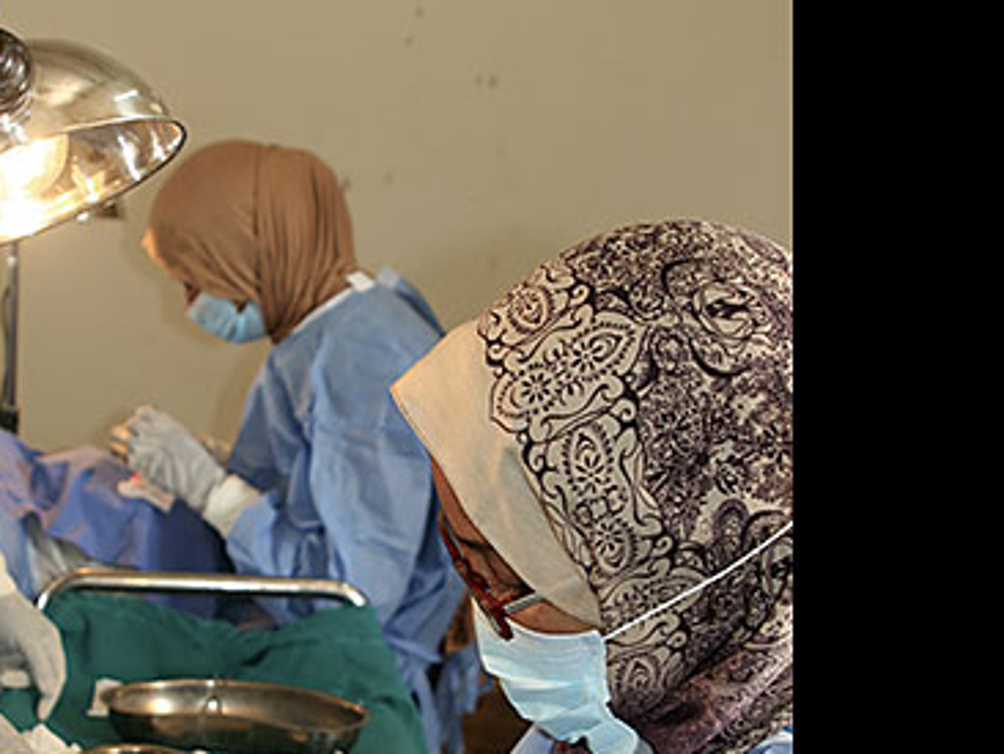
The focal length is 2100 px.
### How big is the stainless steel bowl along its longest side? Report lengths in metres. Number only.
0.25

